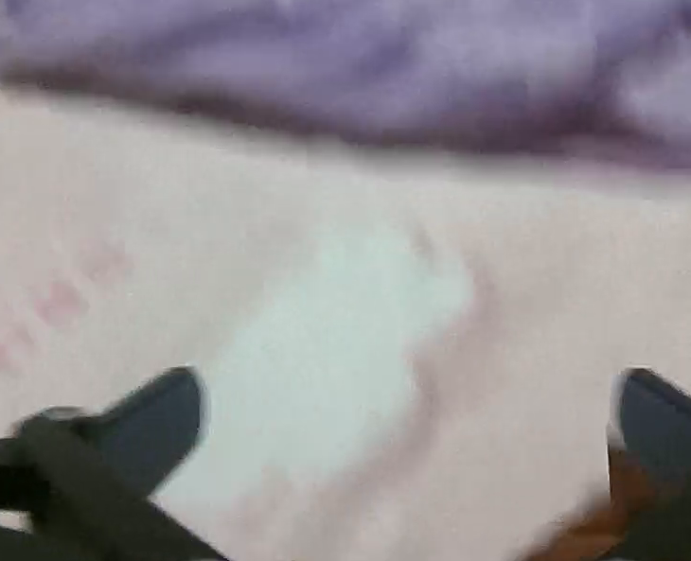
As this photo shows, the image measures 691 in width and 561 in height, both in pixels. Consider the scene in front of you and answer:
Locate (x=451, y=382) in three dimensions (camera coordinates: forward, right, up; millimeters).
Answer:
(220, 33, -32)

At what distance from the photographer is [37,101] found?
360 millimetres

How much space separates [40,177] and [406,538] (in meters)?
0.234

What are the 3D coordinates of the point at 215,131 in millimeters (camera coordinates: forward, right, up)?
(326, -62, 70)

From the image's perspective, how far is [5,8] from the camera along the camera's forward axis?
0.368 meters

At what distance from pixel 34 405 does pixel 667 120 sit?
27.6 centimetres

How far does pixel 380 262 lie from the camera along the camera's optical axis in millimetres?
258

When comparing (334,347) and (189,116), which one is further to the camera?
(189,116)

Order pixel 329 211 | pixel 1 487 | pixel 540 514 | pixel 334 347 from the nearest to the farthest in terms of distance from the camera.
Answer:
pixel 1 487
pixel 540 514
pixel 334 347
pixel 329 211

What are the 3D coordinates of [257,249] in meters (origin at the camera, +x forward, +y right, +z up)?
(0.267, -0.033, 0.012)

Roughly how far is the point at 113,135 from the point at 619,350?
25.0 cm

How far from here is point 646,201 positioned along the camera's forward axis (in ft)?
0.908

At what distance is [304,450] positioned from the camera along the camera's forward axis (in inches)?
8.07

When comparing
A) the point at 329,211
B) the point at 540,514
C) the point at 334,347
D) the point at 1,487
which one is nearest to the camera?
the point at 1,487

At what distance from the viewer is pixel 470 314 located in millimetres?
238

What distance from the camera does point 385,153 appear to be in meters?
0.308

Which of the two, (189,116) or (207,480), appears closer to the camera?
(207,480)

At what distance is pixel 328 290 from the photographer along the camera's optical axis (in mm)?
250

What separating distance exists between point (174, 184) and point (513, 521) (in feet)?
0.649

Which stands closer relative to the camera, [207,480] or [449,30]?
[207,480]

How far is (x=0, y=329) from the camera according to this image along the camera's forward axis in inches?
9.57

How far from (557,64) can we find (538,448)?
0.171m

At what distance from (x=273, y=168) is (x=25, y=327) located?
12.5 centimetres
